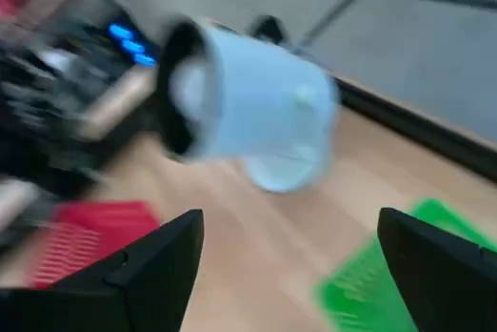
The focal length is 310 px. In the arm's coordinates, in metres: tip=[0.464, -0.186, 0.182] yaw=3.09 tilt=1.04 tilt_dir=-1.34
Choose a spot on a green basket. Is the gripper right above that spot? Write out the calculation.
Green basket: pixel (358, 295)
Going straight down, the gripper lands at: (377, 316)
Gap right in the image ≈ -0.009 m
Gap up in the image ≈ 0.013 m
Image right, in the arm's axes = (cos(yaw), sin(yaw)) = (cos(3.09), sin(3.09)) = (-0.999, 0.052)
Image up, in the arm's axes = (-sin(yaw), cos(yaw)) = (-0.052, -0.999)
Move = gap right × image right + gap up × image up = -0.009 × (-0.999, 0.052) + 0.013 × (-0.052, -0.999) = (0.008, -0.013) m
Goal = tip + move = (0.464, -0.186) + (0.008, -0.013) = (0.472, -0.199) m
Length of the move = √(0.008² + (-0.013)²) = 0.015 m
Lined up (within 0.02 m)? 0.015 < 0.02, so yes
